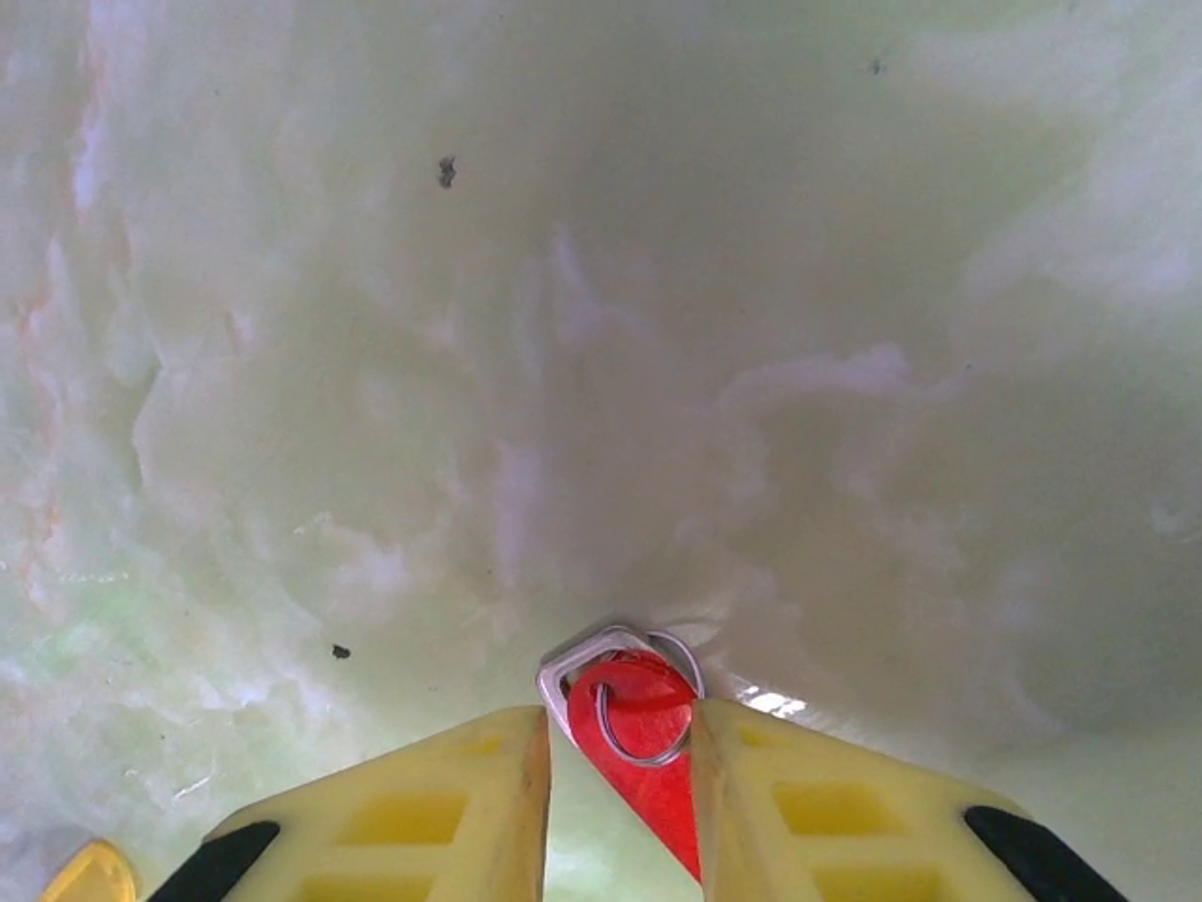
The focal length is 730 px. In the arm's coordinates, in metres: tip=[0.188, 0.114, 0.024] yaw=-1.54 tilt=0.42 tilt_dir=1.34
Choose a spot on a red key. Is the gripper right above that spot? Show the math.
Red key: at (648, 696)
Where the gripper would land: (650, 687)
Gap right in the image ≈ -0.001 m
Gap up in the image ≈ -0.002 m
Image right, in the arm's axes = (cos(yaw), sin(yaw)) = (cos(-1.54), sin(-1.54)) = (0.031, -1.000)
Image up, in the arm's axes = (-sin(yaw), cos(yaw)) = (1.000, 0.031)
Move = gap right × image right + gap up × image up = -0.001 × (0.031, -1.000) + (-0.002) × (1.000, 0.031) = (-0.002, 0.001) m
Goal = tip + move = (0.188, 0.114) + (-0.002, 0.001) = (0.186, 0.115) m
Distance to move = √((-0.002)² + 0.001²) = 0.002 m
Lined up (within 0.02 m)? 0.002 < 0.02, so yes
